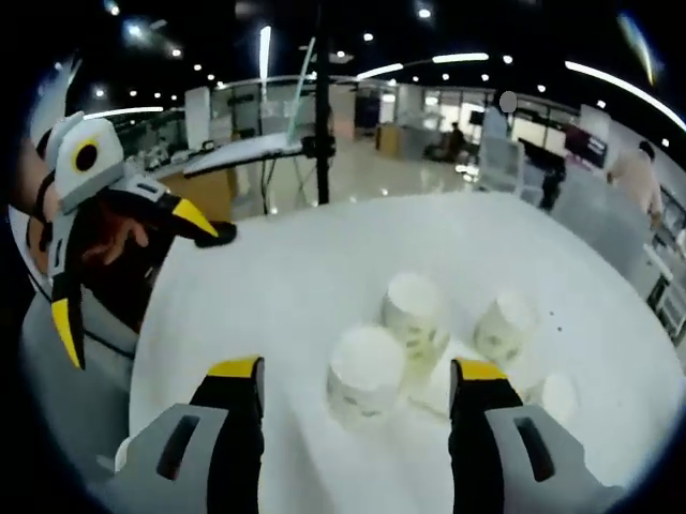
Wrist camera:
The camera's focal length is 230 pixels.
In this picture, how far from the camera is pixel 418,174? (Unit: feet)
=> 12.4 feet.
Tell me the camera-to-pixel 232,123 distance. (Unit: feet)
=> Looks like 14.7 feet.
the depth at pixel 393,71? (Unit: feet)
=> Roughly 13.3 feet.
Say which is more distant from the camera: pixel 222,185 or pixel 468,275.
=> pixel 222,185
